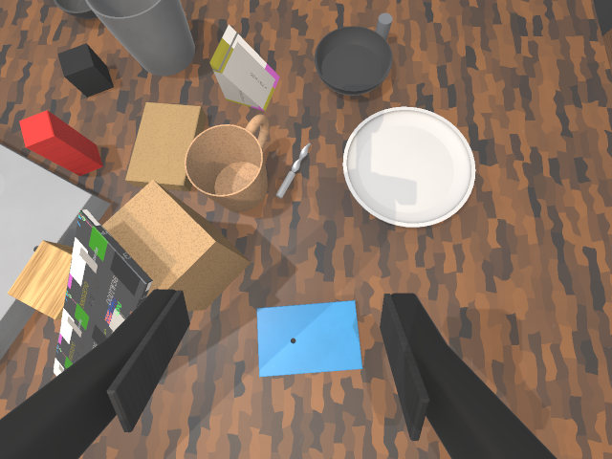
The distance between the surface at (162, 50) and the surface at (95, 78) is 9 centimetres.
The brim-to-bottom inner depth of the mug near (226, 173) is 6 centimetres.
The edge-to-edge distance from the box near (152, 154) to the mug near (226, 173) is 2 centimetres.
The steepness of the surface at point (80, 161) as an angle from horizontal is 90 deg.
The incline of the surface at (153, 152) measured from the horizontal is 0 deg.
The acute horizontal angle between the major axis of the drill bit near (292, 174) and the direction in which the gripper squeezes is 63 deg.
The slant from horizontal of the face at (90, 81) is 90 deg.
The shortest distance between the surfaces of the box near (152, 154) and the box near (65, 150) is 4 centimetres.
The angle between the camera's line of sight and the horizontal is 76 deg.
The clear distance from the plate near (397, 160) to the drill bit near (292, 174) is 4 centimetres.
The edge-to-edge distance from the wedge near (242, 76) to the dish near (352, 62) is 5 centimetres.
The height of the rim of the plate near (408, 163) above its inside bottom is 1 centimetre.
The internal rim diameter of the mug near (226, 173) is 7 centimetres.
